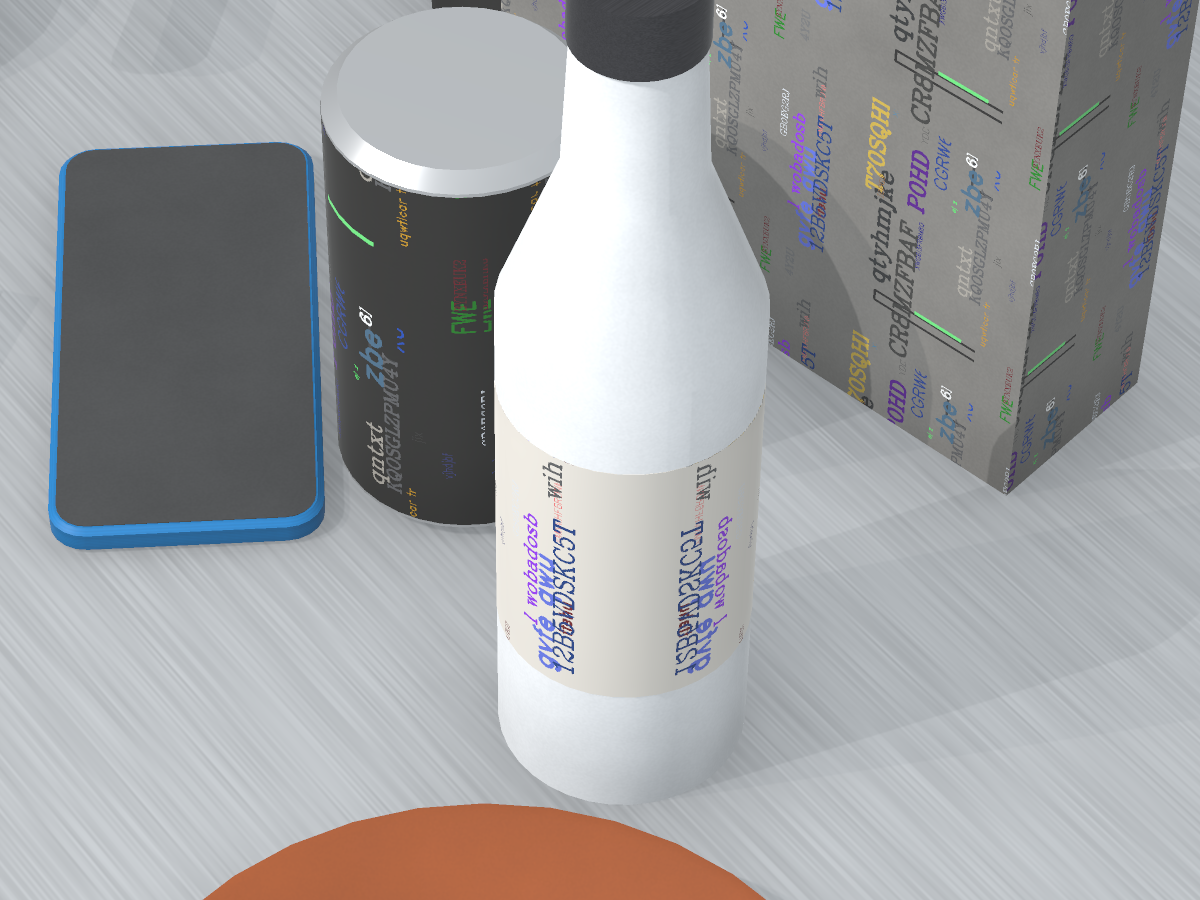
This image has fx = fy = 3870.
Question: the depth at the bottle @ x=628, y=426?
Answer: 825mm

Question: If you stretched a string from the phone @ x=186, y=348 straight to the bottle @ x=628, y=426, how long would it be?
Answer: 219mm

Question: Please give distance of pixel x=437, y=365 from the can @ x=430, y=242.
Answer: 41mm

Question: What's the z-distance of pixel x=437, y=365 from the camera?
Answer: 932mm

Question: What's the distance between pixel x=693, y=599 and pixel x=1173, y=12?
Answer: 183mm

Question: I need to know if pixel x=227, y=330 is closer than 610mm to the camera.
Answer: Nope

